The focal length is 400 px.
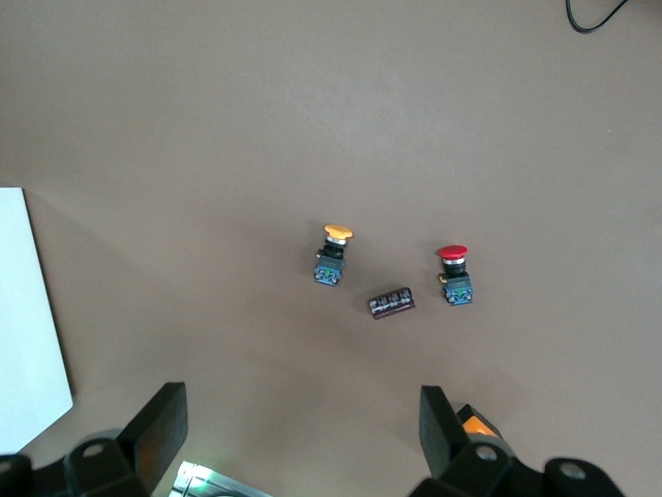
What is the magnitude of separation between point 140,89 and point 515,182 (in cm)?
53.0

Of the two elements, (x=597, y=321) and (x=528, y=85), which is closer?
(x=528, y=85)

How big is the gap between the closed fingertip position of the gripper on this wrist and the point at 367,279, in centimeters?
42.1

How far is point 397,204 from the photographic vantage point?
557 mm

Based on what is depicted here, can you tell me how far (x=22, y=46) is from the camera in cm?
54.4

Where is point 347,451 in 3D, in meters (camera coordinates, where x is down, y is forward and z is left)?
(0.323, 0.638, -0.021)

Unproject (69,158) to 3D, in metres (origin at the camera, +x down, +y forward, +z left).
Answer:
(-0.131, 0.571, 0.380)

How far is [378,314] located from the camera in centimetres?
56.4

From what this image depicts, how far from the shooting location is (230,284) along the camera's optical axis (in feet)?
1.950

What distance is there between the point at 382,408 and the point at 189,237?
390 mm

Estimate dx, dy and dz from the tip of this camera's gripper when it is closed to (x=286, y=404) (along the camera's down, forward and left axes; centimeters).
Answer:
(18.2, 46.4, 6.4)

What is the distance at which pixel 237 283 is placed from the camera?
23.36 inches

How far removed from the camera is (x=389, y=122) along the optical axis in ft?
1.759

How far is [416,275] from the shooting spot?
0.575m

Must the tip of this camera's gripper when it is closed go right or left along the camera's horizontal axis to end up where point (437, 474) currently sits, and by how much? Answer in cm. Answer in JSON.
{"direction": "right", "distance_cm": 4.5}

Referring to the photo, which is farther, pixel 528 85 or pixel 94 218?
pixel 94 218

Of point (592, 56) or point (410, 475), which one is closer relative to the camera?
point (592, 56)

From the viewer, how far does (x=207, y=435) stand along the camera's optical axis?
0.647m

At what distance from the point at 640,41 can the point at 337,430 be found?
67.9 centimetres

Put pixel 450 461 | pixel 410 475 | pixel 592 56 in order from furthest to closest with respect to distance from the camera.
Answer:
1. pixel 410 475
2. pixel 592 56
3. pixel 450 461

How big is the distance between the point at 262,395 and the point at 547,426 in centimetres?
44.4

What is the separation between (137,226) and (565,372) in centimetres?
67.0

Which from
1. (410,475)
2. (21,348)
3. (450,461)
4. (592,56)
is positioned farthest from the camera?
(410,475)

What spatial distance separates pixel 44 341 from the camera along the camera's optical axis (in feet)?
1.948

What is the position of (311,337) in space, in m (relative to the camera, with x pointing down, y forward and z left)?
(0.131, 0.603, 0.033)

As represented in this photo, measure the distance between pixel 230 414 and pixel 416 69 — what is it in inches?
22.85

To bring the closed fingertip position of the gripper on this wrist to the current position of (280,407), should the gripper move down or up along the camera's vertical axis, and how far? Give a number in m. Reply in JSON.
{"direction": "down", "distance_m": 0.188}
